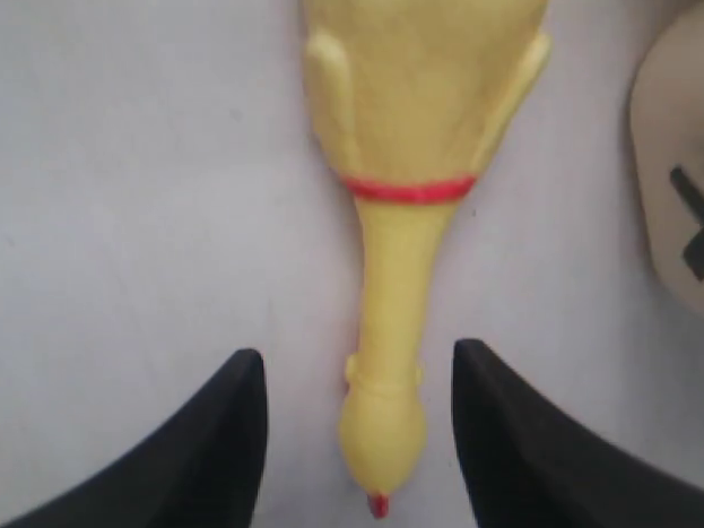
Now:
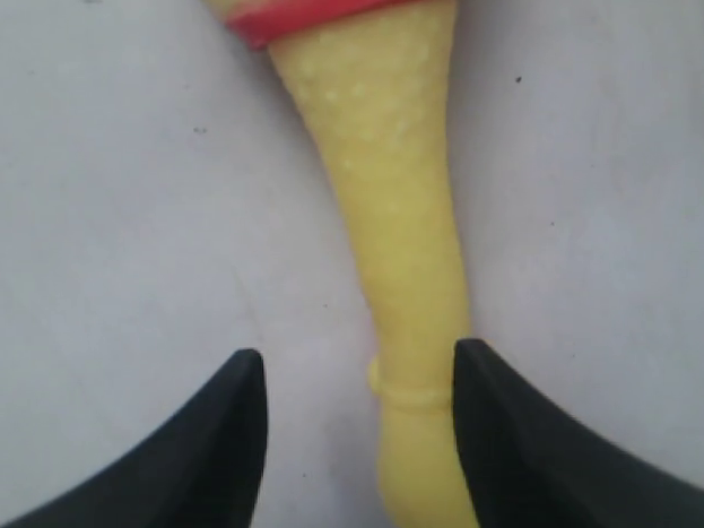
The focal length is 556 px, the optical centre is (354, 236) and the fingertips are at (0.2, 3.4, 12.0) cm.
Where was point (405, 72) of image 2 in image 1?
[429, 229]
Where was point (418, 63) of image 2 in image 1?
[436, 225]
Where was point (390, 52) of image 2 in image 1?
[426, 219]
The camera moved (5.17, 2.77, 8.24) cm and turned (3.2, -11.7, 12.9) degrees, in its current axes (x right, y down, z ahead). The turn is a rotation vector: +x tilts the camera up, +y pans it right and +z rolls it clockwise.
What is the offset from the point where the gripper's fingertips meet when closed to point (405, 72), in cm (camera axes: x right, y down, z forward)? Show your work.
Match in image 1: (429, 229)
Lens distortion: small
Corrected for the turn = (429, 229) rotated by (-3.2, 11.7, -12.9) degrees = (549, 230)
Shift in y = 230 - 72 = 158 px
Pixels from centre = 230 - 236 = -6 px
Depth = (focal length * move down - pixels from centre * move ahead) / shift = (556 * 2.77 - (-6) * 8.24) / 158 = (1540.12 - (-49.44)) / 158 = 1589.56 / 158 = 10.1 cm
Right of the camera = (x - centre x) * depth / focal length = (405 - 354) * 10.1 / 556 = 0.9 cm
Down from the camera = (y - centre y) * depth / focal length = (72 - 236) * 10.1 / 556 = -3.0 cm
From the fingertips = (right, down, depth) - fingertips = (0.9, -3.0, 10.1) - (0.2, 3.4, 12.0) = (0.7, -6.4, -1.9) cm
Between the fingers? no
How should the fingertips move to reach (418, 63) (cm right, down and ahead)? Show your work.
Match in image 1: (436, 225)
Lens distortion: small
Corrected for the turn = (436, 225) rotated by (-3.2, 11.7, -12.9) degrees = (555, 224)
Shift in y = 224 - 63 = 161 px
Pixels from centre = 224 - 236 = -12 px
Depth = (focal length * move down - pixels from centre * move ahead) / shift = (556 * 2.77 - (-12) * 8.24) / 161 = (1540.12 - (-98.88)) / 161 = 1639 / 161 = 10.2 cm
Right of the camera = (x - centre x) * depth / focal length = (418 - 354) * 10.2 / 556 = 1.2 cm
Down from the camera = (y - centre y) * depth / focal length = (63 - 236) * 10.2 / 556 = -3.2 cm
From the fingertips = (right, down, depth) - fingertips = (1.2, -3.2, 10.2) - (0.2, 3.4, 12.0) = (1.0, -6.6, -1.8) cm
Between the fingers? no
